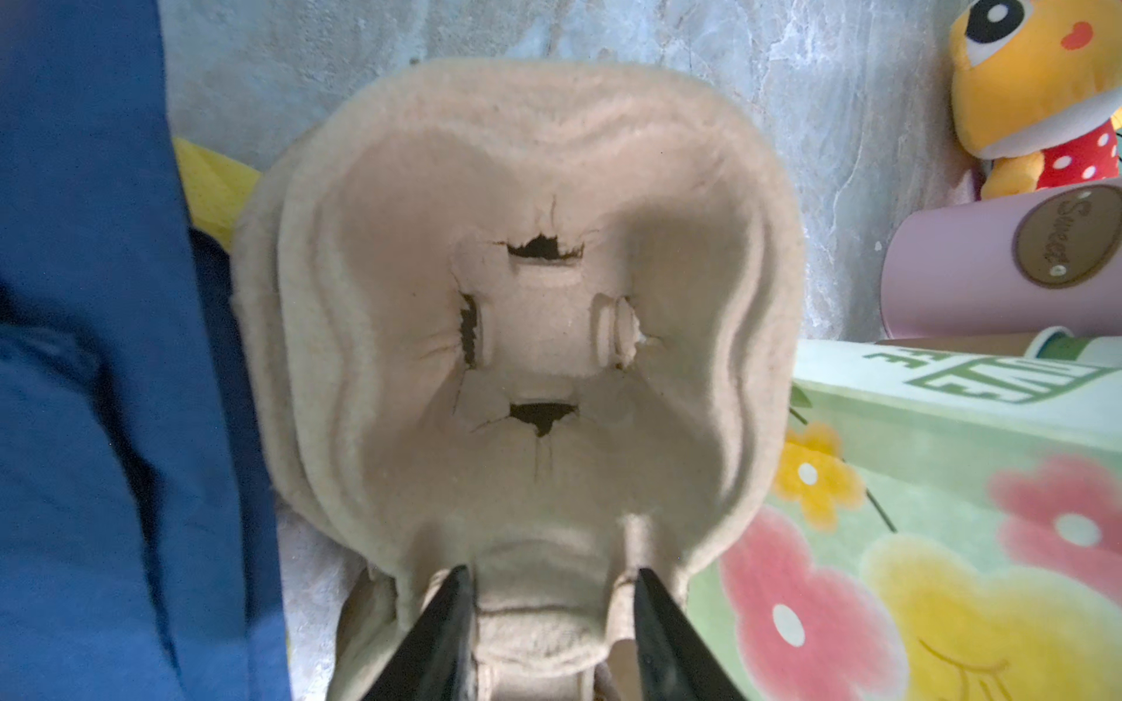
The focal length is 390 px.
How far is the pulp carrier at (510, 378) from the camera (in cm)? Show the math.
Physical size ≈ 11.3 cm
Edge pixels: (252, 384), (792, 372)
Size in the image = √((792 − 252)² + (384 − 372)²) = 540 px
Depth = focal length × physical size ÷ size in the image = 390 × 11.3 ÷ 540 = 8.2 cm
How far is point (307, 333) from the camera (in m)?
0.08
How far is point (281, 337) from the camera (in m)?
0.08
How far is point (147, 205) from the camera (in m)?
0.07
